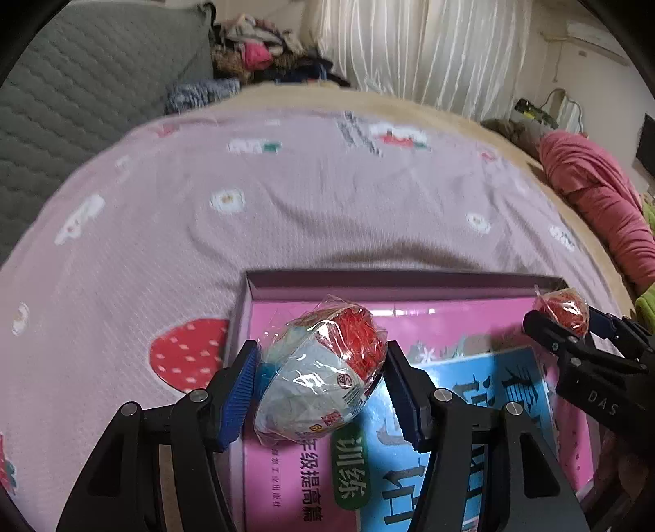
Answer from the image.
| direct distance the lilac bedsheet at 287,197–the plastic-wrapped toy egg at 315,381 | 19.2 cm |
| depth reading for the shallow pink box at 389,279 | 16.2 cm |
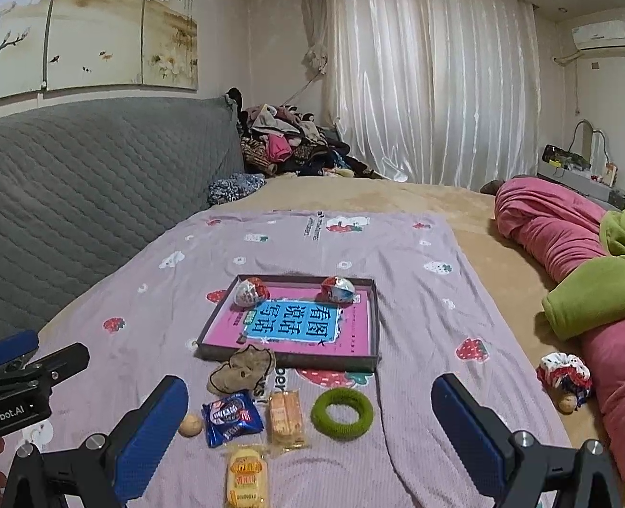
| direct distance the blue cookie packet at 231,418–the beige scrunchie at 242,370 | 7.0 cm |
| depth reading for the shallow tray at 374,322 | 51.1 cm |
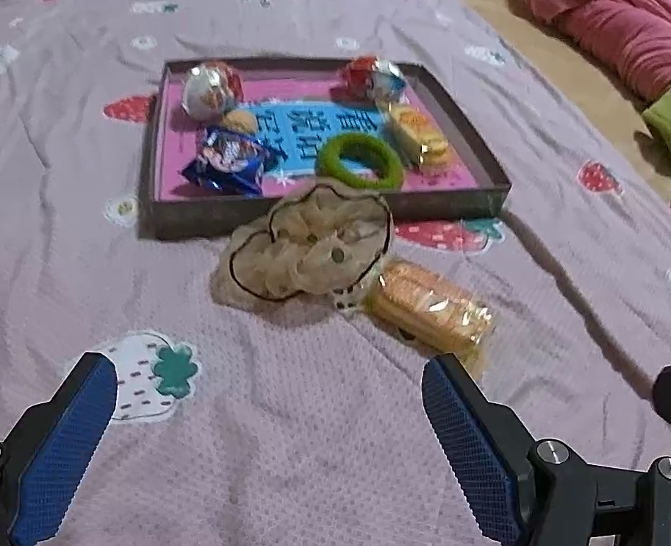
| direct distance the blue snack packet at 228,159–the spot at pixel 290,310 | 13.5 cm |
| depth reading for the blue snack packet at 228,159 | 34.0 cm |
